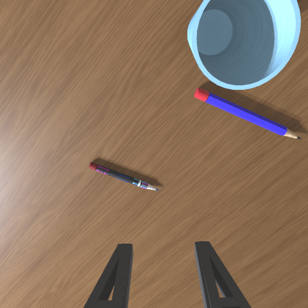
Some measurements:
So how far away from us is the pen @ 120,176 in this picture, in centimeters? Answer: 32.1 cm.
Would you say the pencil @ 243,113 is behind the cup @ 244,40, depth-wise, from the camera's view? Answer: Yes.
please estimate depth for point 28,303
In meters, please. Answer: 0.427 m.
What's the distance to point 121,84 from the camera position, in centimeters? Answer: 28.3 cm.
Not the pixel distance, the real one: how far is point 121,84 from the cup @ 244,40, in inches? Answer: 4.9 in.
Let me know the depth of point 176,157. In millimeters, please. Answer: 319 mm.
